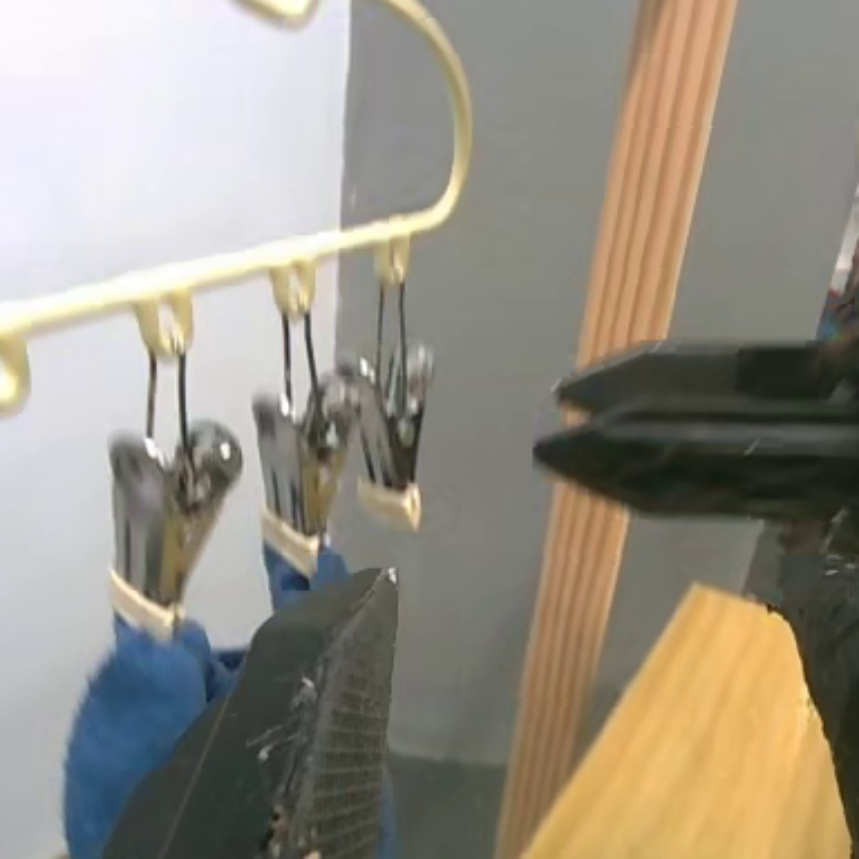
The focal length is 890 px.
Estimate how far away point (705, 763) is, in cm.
44.4
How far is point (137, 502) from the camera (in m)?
0.175
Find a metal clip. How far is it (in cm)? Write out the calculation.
Location: (166, 495)
Endpoints: (112, 472), (215, 514)
Span in the image = sqrt((215 - 112)^2 + (514 - 472)^2) = 111 px
Physical span: about 2.1 cm
Depth = focal length * physical span / span in the image = 890 * 2.1 / 111 = 16.8 cm
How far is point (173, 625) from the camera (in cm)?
18.4
